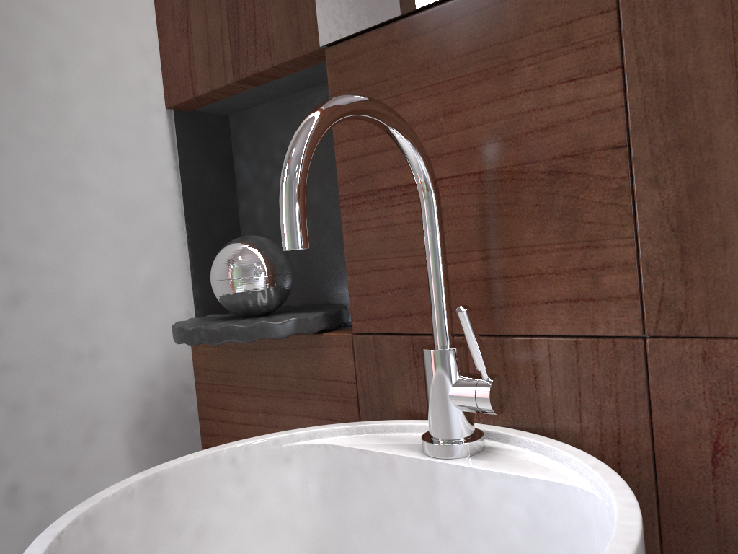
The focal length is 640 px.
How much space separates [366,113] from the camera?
0.50 meters

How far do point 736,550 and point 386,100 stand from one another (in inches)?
19.6

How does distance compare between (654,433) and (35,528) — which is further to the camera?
(35,528)

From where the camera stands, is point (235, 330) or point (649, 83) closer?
point (649, 83)

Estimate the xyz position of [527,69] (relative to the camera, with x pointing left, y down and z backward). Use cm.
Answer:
(-14, -18, -56)

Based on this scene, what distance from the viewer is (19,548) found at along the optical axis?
28.9 inches

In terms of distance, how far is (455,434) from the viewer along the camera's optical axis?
22.2 inches

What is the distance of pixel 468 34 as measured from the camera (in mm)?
590

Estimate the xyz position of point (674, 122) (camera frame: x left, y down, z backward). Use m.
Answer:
(-0.23, -0.12, -0.48)

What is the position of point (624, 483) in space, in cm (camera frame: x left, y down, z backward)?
(-18, 14, -44)

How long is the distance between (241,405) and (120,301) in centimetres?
21

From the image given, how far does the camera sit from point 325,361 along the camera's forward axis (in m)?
0.75

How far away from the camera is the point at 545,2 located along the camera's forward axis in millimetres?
540

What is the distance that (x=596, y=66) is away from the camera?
52 cm

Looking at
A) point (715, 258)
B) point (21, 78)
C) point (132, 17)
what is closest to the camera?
point (715, 258)

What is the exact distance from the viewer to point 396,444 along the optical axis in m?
0.61

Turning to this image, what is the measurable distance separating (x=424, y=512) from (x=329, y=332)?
249 millimetres

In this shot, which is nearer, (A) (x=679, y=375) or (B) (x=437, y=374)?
(A) (x=679, y=375)

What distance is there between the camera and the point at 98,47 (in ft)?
2.74

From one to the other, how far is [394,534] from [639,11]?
1.61ft

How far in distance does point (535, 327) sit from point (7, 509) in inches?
24.4

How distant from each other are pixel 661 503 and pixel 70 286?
69 centimetres

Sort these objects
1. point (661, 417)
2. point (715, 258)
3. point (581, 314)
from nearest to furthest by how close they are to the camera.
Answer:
point (715, 258), point (661, 417), point (581, 314)
